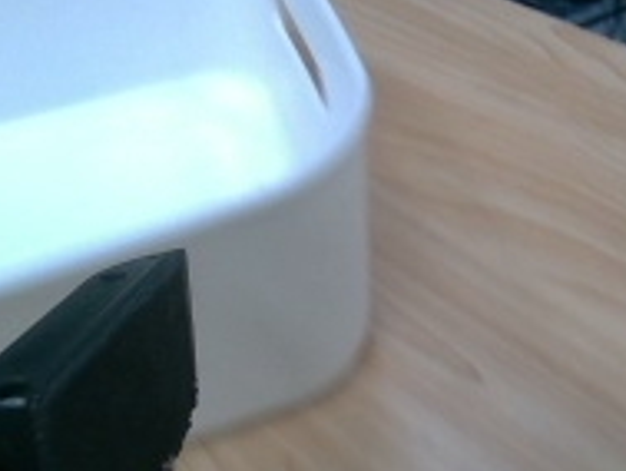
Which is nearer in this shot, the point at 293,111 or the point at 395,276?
the point at 395,276

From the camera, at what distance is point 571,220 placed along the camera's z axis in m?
0.255

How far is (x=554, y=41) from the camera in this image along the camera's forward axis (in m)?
0.337

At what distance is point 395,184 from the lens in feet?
0.920

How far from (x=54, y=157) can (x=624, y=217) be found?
0.760ft

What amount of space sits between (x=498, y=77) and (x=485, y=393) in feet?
0.544

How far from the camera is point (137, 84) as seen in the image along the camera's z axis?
0.335 metres

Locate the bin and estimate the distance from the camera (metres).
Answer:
(34, 147), 0.324 metres

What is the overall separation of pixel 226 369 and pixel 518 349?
8.9cm

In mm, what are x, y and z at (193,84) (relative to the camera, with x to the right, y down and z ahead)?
(-52, -68, 337)

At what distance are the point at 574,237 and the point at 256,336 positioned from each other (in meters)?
0.124

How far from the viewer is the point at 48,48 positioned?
31.9cm

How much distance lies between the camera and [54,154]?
0.319 m

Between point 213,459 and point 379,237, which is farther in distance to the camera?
point 379,237

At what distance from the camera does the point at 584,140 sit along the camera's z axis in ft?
0.933

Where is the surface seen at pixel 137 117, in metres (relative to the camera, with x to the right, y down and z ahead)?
(-0.076, -0.052, 0.332)

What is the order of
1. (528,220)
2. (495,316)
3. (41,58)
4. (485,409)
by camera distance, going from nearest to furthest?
(485,409), (495,316), (528,220), (41,58)

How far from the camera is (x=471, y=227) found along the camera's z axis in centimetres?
25.9
